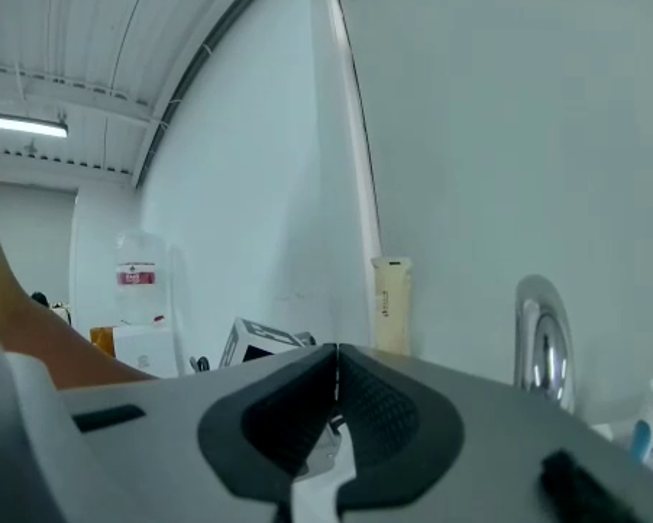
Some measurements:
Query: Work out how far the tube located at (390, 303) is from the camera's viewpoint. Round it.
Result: Approximately 23 cm.
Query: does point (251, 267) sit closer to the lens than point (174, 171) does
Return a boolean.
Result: True
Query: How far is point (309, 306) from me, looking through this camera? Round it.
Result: Approximately 42 cm.
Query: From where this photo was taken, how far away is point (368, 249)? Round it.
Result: Approximately 49 cm.
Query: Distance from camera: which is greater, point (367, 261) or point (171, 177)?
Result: Point (171, 177).
